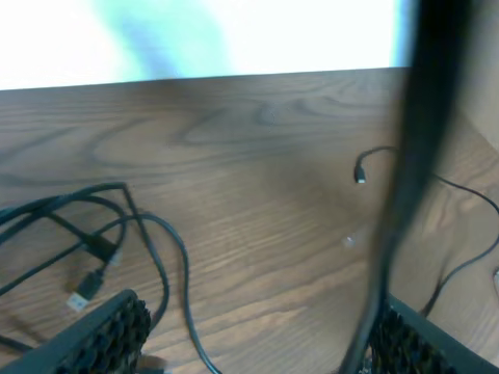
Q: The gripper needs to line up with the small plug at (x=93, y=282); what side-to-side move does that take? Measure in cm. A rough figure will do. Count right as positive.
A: -15
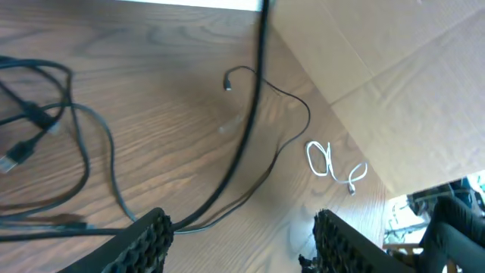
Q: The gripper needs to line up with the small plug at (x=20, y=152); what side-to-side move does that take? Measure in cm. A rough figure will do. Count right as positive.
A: -24
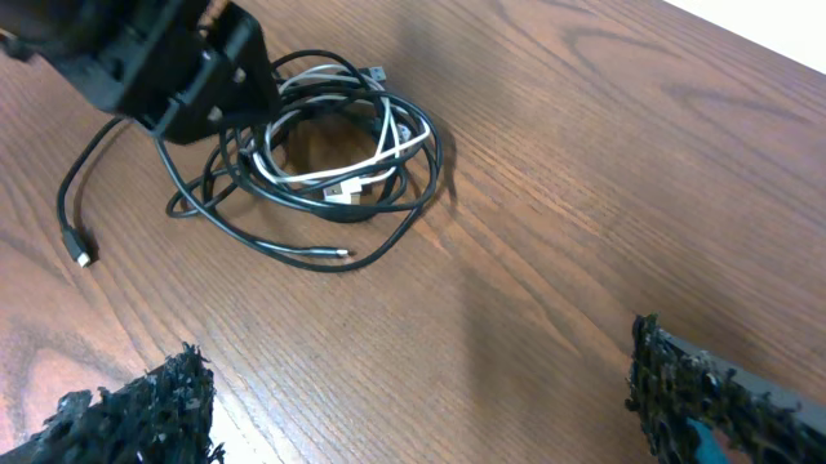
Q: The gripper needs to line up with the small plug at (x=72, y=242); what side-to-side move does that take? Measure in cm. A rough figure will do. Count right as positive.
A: -23
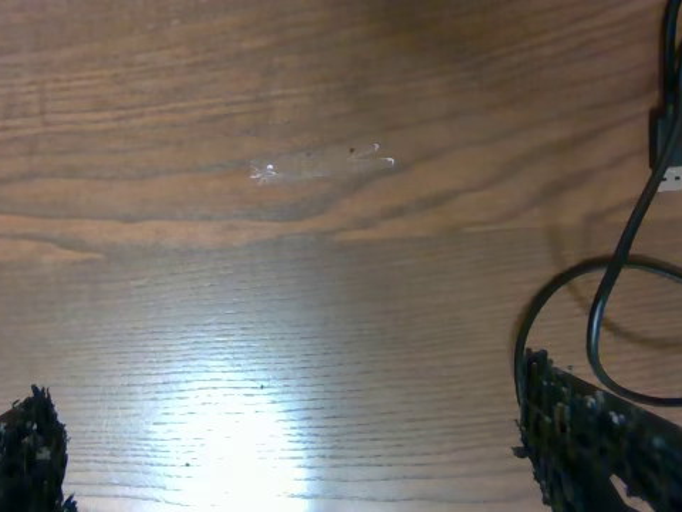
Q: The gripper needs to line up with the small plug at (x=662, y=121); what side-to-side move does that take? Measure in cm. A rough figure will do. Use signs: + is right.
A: +21
